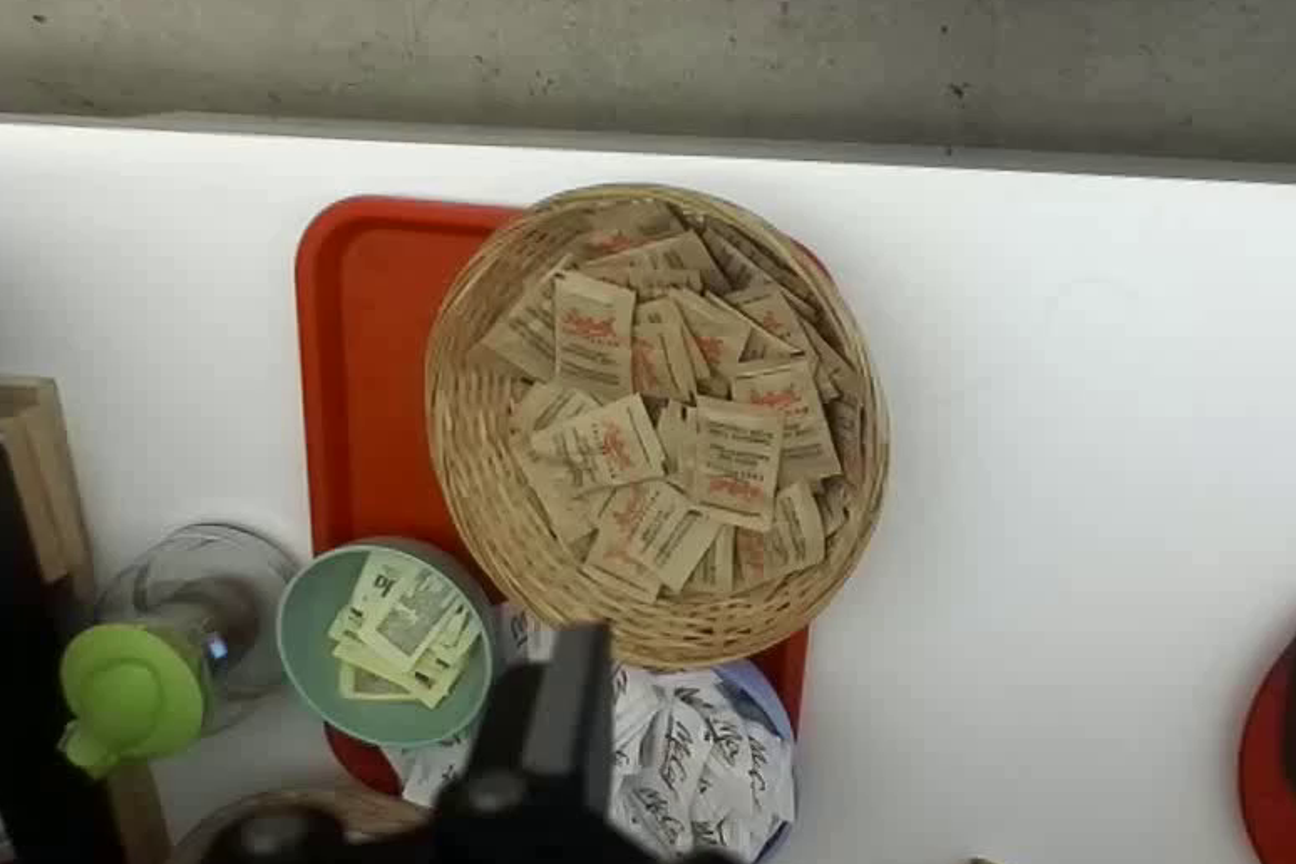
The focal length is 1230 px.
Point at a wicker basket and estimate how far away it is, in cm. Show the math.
Pixel: (871, 456)
Edge pixels: (656, 186), (656, 668)
Span in pixels = 668 - 186 = 482 px
Physical span ≈ 23.1 cm
Distance from the camera = focal length * physical span / span in pixels = 1230 * 23.1 / 482 = 58.9 cm
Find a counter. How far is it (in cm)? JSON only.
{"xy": [1064, 354], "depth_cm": 60.2}
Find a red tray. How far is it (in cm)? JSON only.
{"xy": [359, 335], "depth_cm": 67.2}
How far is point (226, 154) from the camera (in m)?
0.653
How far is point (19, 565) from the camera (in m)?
0.693
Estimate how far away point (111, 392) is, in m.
0.721
